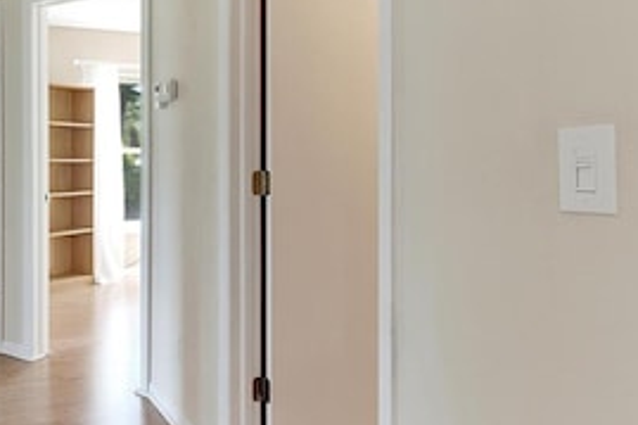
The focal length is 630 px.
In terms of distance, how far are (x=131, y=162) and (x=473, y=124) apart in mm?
5631

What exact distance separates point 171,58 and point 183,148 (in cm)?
42

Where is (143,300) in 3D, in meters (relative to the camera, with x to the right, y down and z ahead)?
(-0.88, 0.43, 3.05)

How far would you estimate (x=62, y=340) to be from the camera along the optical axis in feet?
12.8

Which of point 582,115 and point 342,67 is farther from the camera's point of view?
point 342,67

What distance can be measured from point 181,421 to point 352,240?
3.53ft

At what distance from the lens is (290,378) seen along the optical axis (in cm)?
230

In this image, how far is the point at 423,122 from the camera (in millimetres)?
1289

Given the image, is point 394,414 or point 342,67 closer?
point 394,414

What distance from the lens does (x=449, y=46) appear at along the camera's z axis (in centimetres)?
122

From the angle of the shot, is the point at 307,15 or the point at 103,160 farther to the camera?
the point at 103,160

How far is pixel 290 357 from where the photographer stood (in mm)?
2292

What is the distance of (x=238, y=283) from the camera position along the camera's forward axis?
2.21 m

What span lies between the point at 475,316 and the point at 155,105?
2062mm

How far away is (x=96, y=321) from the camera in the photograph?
4.38 meters

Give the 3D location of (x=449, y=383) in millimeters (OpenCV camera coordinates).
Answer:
(223, 307, 1280)

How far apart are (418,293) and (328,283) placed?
102 centimetres

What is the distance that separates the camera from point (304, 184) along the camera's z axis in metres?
2.26

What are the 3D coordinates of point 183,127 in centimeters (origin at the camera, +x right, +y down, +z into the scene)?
(-58, -36, 258)

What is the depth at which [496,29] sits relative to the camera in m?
1.12

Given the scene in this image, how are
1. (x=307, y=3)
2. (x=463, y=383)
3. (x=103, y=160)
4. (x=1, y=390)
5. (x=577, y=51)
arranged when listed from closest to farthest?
(x=577, y=51) → (x=463, y=383) → (x=307, y=3) → (x=1, y=390) → (x=103, y=160)

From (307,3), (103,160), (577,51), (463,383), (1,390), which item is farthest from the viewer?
(103,160)

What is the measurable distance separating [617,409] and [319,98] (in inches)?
58.5
